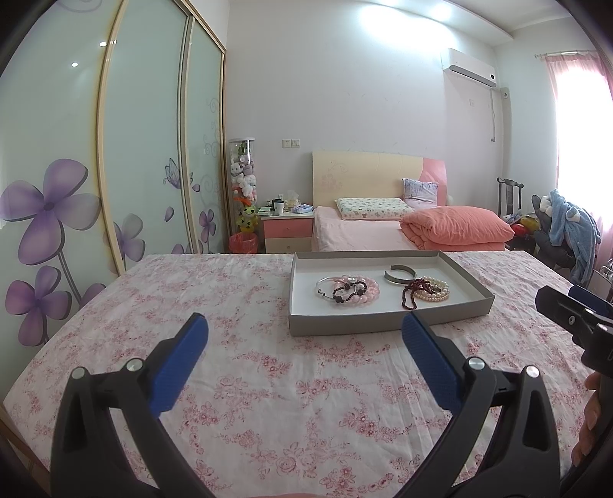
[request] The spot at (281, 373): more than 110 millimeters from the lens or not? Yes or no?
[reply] Yes.
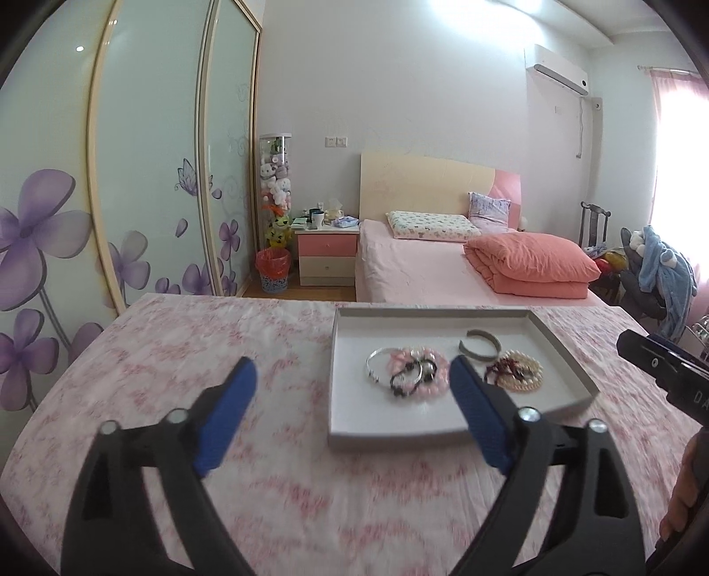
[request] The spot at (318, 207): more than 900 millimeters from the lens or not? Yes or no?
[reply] Yes.
